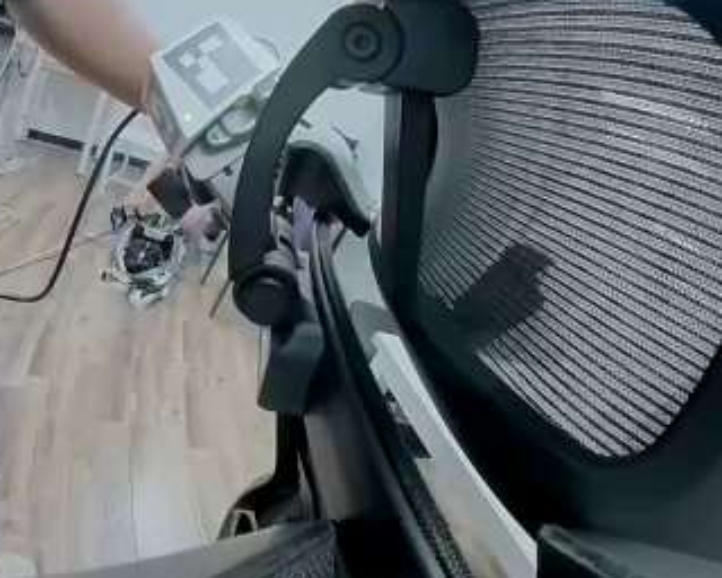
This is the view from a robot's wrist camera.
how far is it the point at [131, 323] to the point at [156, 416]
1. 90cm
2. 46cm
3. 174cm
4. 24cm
2
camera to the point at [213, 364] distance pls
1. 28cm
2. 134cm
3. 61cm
2
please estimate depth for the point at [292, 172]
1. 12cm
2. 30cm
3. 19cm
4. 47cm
2
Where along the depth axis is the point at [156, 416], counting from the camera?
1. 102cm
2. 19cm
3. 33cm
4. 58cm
1
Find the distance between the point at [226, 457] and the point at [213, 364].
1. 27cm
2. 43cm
2
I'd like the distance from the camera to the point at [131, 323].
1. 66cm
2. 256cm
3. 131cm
3
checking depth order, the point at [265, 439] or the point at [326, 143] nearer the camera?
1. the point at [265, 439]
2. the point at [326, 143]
2
